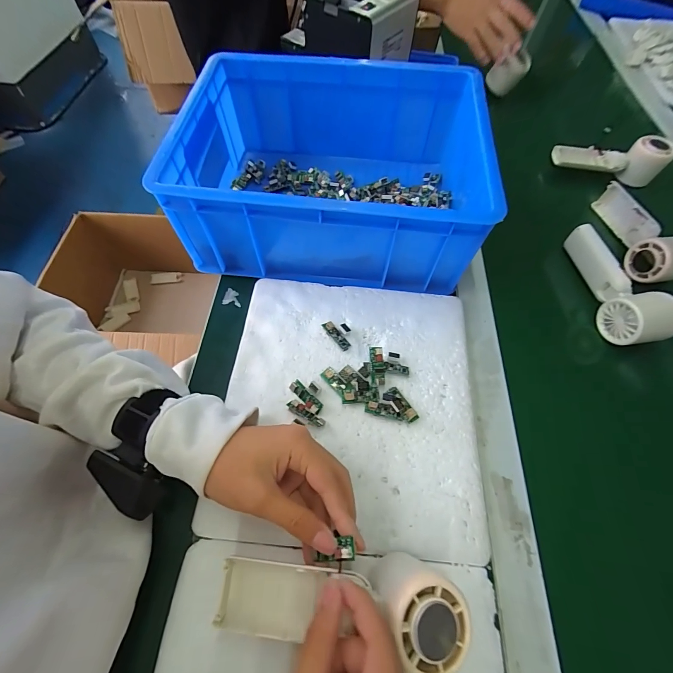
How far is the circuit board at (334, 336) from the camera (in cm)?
35.9
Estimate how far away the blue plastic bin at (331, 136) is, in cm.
40.6
